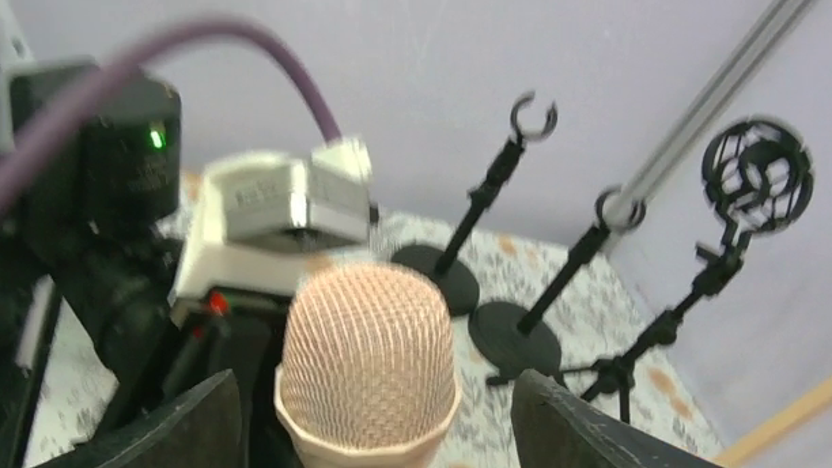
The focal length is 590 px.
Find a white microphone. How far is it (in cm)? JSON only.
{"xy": [366, 373], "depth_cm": 13.1}
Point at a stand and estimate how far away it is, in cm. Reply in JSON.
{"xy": [434, 263], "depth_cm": 67.2}
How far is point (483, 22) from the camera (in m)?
0.637
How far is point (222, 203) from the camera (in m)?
0.209
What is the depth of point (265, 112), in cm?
66.6
